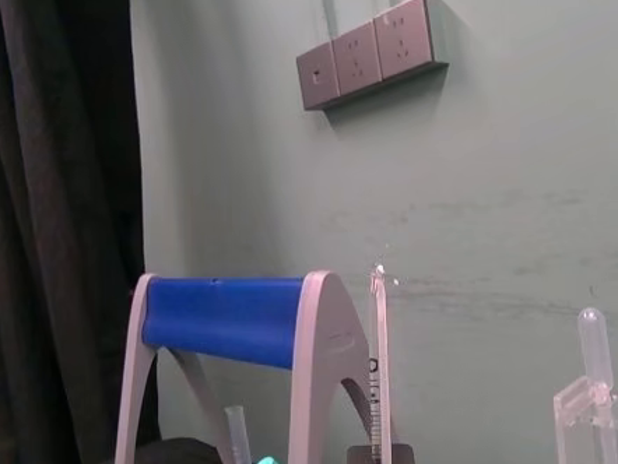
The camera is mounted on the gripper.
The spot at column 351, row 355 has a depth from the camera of 41.0 cm.
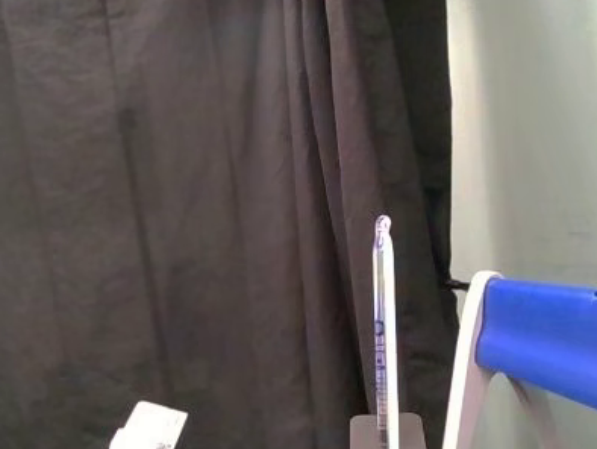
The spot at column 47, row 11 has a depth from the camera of 116.3 cm.
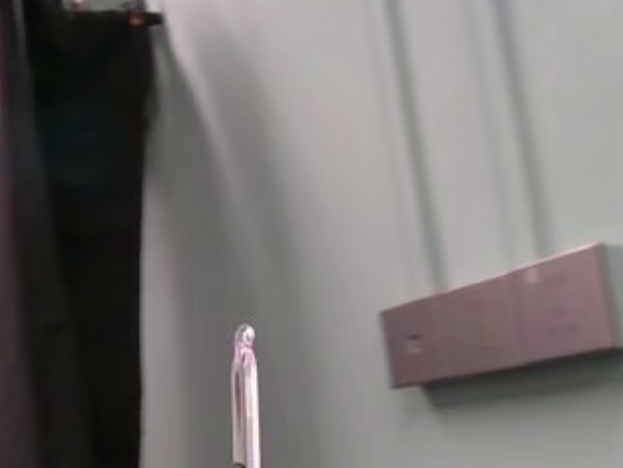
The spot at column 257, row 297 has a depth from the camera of 112.9 cm.
